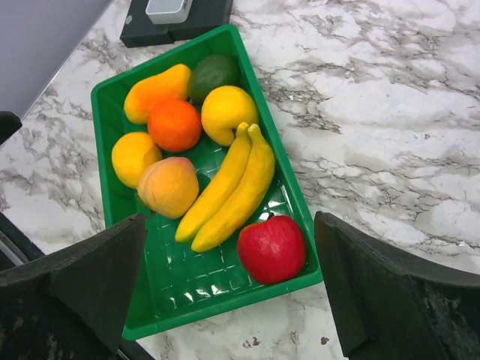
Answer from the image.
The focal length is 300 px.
Input: To slide the lemon near (136, 151) away from the red apple near (271, 247), which way do I push it, left or right, from the camera's view?
Output: left
Input: Which would survive longer if the image were gradually cropped from the left: the red apple near (271, 247) or the lemon near (136, 151)?
Output: the red apple
